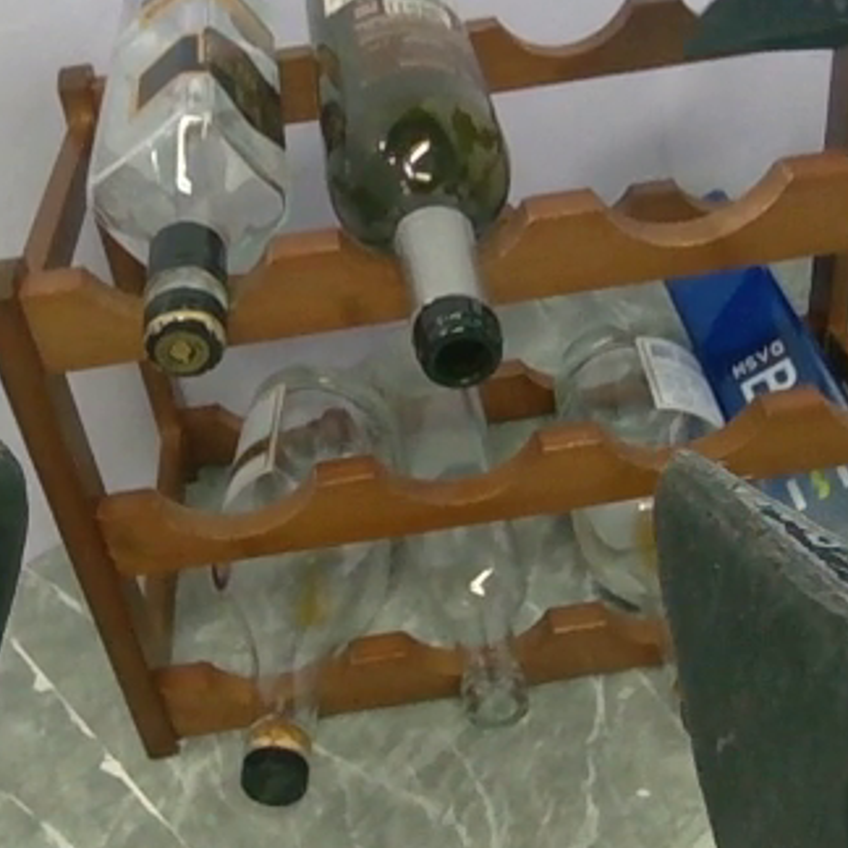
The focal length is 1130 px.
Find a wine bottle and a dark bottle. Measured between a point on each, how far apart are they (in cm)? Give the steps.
Wine bottle: at (187, 147), depth ≈ 43.7 cm
Dark bottle: at (412, 129), depth ≈ 43.2 cm
Gap in the image plane ≈ 8.7 cm
Depth gap = 43.7 - 43.2 = 0.5 cm
Straight-line distance = sqrt(gap in the image plane^2 + depth gap^2) = sqrt(8.7^2 + 0.5^2) = 8.7 cm
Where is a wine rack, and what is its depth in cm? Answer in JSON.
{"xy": [574, 242], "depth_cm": 41.3}
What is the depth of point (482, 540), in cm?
57.2
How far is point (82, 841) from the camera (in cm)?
51.5
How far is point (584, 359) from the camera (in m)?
0.654
